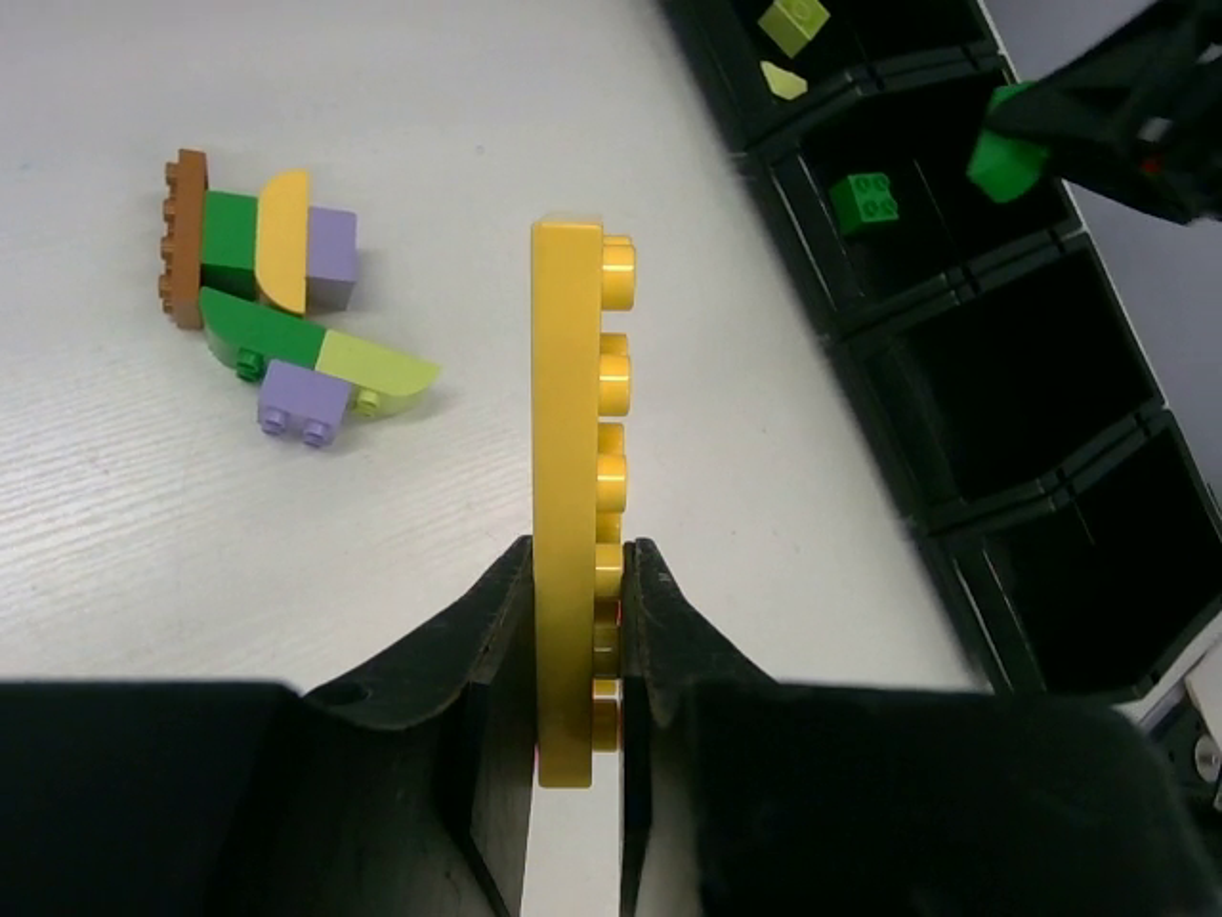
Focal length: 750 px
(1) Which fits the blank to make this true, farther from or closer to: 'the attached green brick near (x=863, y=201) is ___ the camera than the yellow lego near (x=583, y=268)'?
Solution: farther from
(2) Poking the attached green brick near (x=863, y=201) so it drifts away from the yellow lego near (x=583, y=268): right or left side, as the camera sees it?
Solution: left
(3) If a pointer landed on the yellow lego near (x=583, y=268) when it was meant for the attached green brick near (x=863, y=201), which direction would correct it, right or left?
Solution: right
